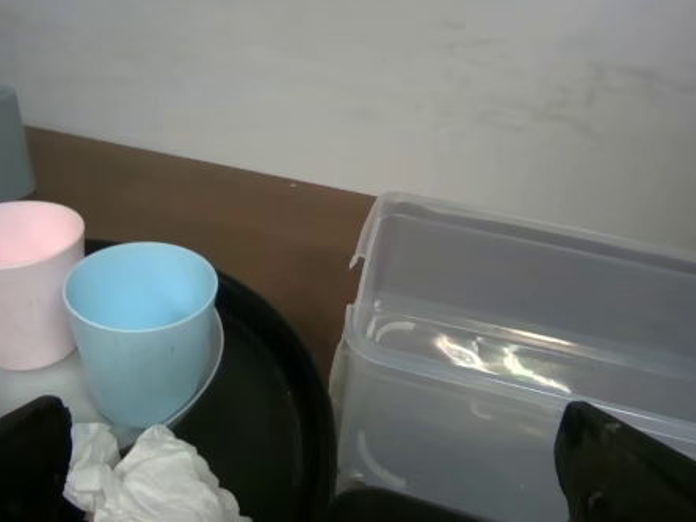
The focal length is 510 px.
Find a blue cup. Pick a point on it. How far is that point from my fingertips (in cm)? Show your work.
Where the fingertips would meet: at (309, 424), depth: about 9.5 cm
Blue cup: at (143, 286), depth: about 28.3 cm
Ahead = object depth - fingertip depth = 28.3 - 9.5 = 18.8 cm
Right of the fingertips: about -9.3 cm
Down from the fingertips: about -0.8 cm
Distance = sqrt(ahead^2 + right^2 + down^2) = sqrt(18.8^2 + (-9.3)^2 + (-0.8)^2) = 21.0 cm
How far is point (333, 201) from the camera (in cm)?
61.1
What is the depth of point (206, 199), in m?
0.574
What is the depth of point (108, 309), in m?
0.274
